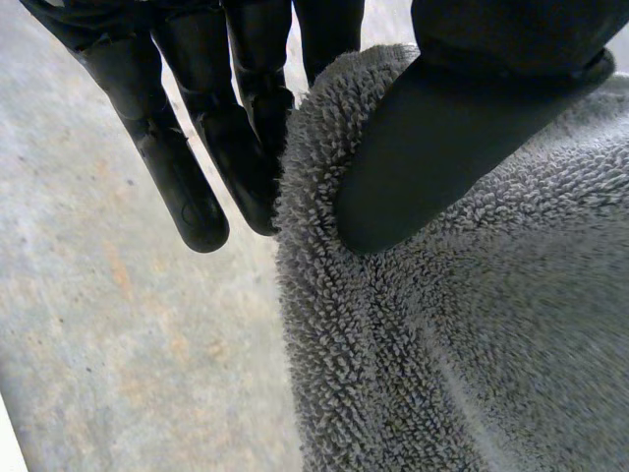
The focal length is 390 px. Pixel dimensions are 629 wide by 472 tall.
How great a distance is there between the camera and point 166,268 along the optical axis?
68.0 cm

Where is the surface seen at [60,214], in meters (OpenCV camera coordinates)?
(-0.449, -0.043, 0.674)

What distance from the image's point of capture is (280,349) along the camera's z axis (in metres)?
0.680

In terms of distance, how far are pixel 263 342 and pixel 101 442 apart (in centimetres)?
29.6

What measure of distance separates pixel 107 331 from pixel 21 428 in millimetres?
182

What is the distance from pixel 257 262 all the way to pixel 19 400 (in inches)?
16.96

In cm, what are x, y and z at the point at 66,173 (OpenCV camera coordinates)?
(-45.1, -11.9, 69.2)

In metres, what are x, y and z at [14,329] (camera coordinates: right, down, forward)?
(-0.491, 0.148, 0.623)

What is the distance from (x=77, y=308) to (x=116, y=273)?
8.2cm

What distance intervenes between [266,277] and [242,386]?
0.628 feet

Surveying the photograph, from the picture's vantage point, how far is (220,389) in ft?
2.136

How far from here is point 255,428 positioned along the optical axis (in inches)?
25.46

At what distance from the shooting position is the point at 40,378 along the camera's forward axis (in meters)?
0.614

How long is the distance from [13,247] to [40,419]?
0.939ft

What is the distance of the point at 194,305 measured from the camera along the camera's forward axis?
674 mm

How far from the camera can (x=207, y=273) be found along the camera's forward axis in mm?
688

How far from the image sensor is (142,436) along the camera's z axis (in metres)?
0.619

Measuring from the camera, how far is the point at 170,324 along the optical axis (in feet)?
2.167
